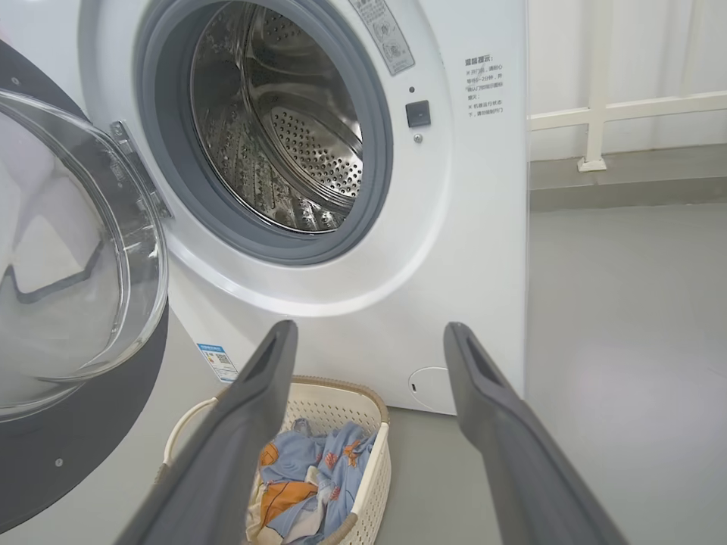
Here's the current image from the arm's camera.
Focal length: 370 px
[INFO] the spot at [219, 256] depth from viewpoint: 57.5 cm
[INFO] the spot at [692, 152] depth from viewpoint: 108.2 cm
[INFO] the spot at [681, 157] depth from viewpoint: 107.5 cm
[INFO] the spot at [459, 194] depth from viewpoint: 37.7 cm
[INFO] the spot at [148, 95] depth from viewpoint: 46.4 cm
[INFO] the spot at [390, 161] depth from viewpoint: 40.9 cm
